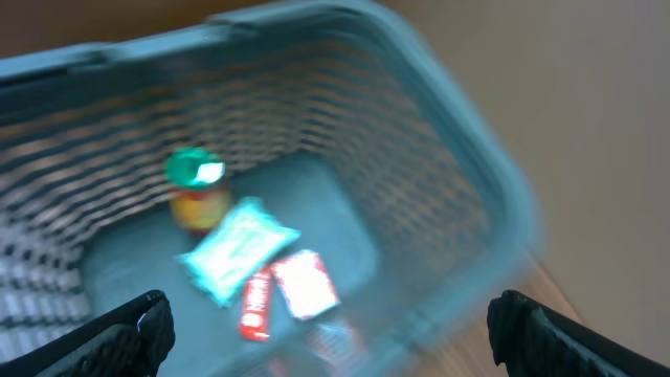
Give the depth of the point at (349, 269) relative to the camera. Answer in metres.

~0.484 metres

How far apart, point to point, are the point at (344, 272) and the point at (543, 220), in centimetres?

~36.4 centimetres

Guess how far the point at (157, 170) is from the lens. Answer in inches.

~15.2 inches

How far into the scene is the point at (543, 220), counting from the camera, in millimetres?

~580 millimetres

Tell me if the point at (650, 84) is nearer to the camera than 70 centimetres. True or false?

True

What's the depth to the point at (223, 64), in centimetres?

~31.1 centimetres

